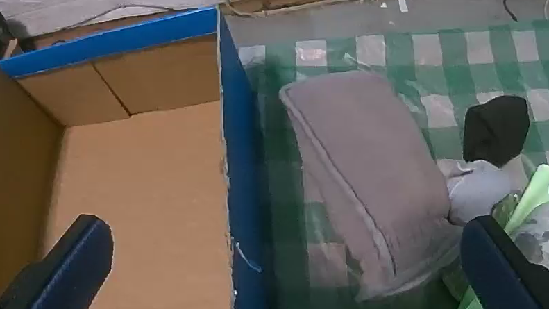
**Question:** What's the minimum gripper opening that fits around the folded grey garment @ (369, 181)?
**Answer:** 9.0 centimetres

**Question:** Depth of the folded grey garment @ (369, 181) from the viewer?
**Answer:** 29.4 centimetres

